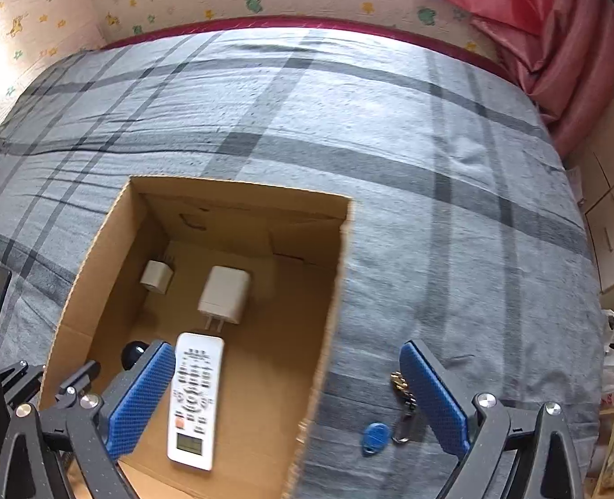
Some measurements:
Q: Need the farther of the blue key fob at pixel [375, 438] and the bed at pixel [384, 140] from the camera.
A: the bed
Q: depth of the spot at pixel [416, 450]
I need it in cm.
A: 20.4 cm
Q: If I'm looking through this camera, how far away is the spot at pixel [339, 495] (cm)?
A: 18.4 cm
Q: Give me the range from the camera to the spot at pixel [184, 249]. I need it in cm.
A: 31.1 cm
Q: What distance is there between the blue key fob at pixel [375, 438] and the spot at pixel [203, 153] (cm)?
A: 43.6 cm
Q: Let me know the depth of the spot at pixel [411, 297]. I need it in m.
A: 0.284 m
